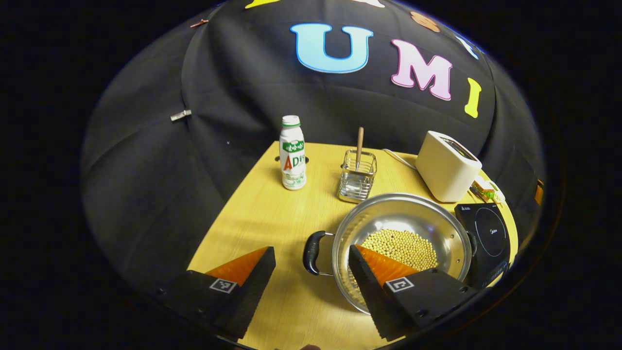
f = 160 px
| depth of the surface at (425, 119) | 53.9 centimetres |
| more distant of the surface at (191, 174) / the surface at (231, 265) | The surface at (191, 174) |
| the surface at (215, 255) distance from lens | 21.5 centimetres |
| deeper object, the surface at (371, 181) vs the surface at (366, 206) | The surface at (371, 181) |
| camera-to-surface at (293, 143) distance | 31.6 centimetres |
